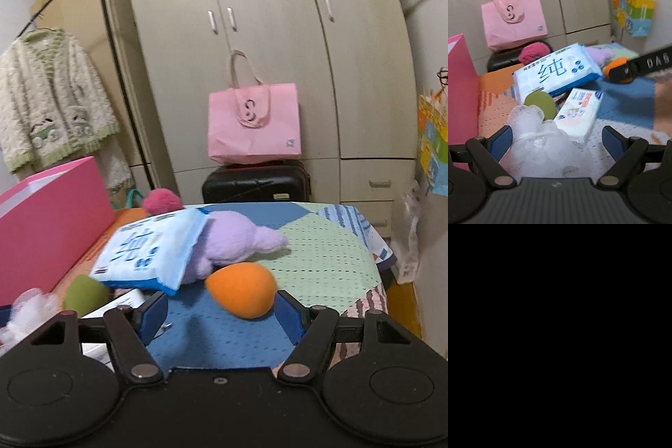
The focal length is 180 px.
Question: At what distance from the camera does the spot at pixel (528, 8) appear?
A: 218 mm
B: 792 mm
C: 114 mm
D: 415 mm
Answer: B

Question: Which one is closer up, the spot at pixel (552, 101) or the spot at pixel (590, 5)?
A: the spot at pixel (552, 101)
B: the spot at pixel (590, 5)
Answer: A

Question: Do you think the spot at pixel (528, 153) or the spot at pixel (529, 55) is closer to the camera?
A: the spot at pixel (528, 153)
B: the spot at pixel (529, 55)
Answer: A

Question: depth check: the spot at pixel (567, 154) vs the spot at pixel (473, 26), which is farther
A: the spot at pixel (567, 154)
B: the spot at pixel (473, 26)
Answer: B

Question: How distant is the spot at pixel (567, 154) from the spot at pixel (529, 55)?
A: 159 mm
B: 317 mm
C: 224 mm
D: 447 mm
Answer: C

